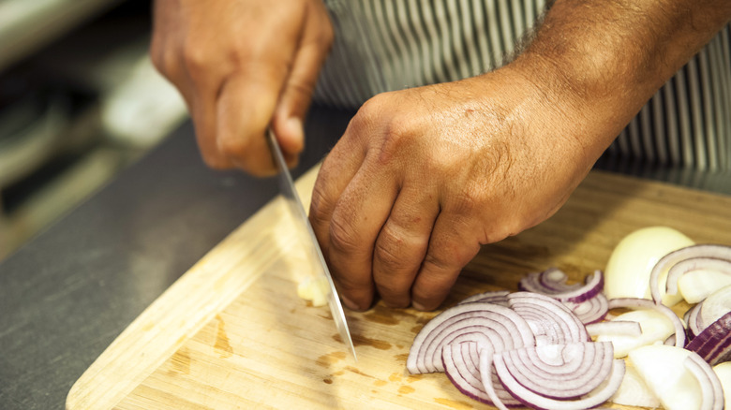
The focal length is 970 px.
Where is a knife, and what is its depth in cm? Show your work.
Position in the image: (309, 241)
Opposite edges: (268, 130), (356, 360)
Size in pixels = √((356 − 268)² + (360 − 130)²) = 246 px
Physical size ≈ 16.0 cm
Depth = focal length × physical size ÷ size in pixels = 970 × 16.0 ÷ 246 = 63.1 cm
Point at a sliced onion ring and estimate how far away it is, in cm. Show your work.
Position in the image: (559, 368)
Opposite edges: (498, 373), (611, 366)
Size in pixels = √((611 − 498)² + (373 − 366)²) = 113 px
Physical size ≈ 6.5 cm
Depth = focal length × physical size ÷ size in pixels = 970 × 6.5 ÷ 113 = 55.8 cm
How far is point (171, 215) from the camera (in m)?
0.78
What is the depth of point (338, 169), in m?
0.59
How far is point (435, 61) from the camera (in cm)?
82.6
